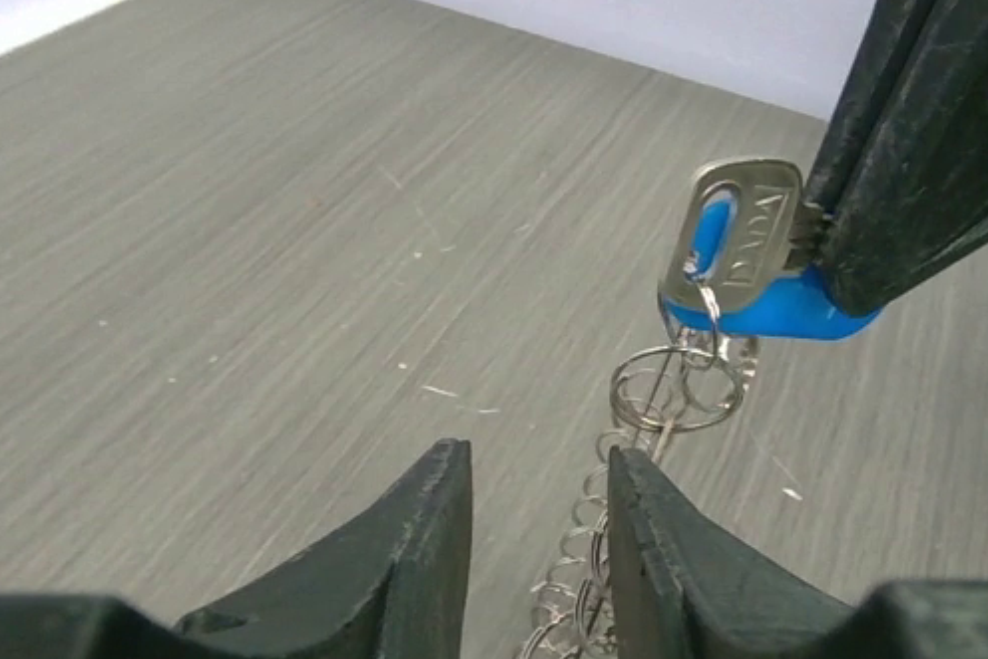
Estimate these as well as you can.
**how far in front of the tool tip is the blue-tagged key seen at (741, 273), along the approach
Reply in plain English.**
Close to 1.1 centimetres.

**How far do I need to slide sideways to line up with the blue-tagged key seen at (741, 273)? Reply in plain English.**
I'd say 3.1 centimetres to the right.

